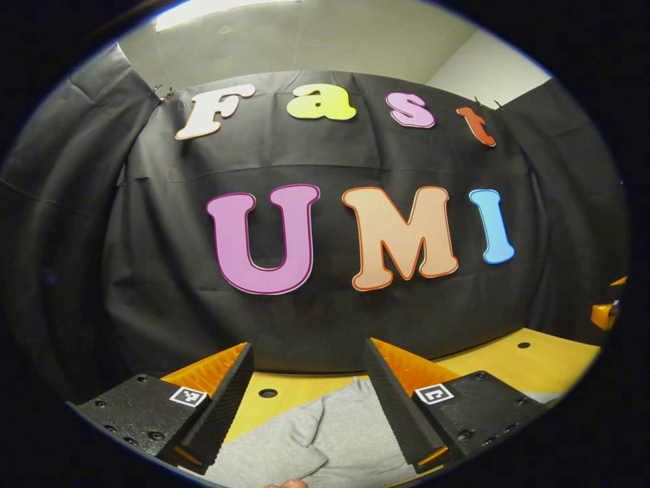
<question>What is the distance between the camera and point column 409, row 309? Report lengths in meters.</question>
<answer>0.544</answer>
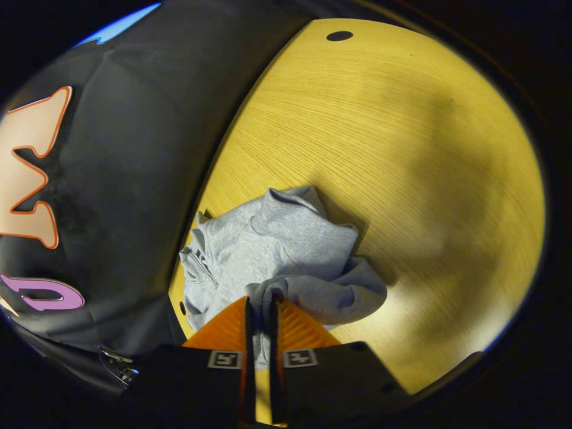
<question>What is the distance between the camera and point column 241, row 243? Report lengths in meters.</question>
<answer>0.245</answer>
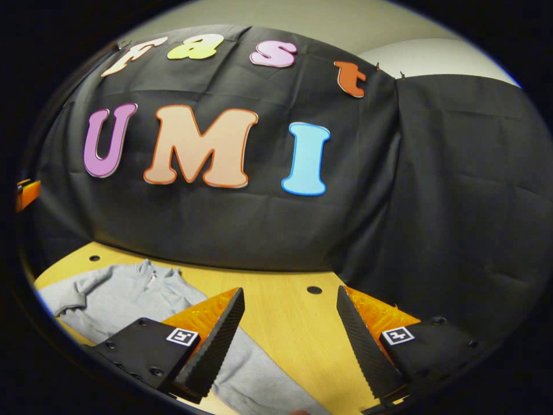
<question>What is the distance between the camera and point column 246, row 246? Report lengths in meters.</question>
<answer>0.652</answer>
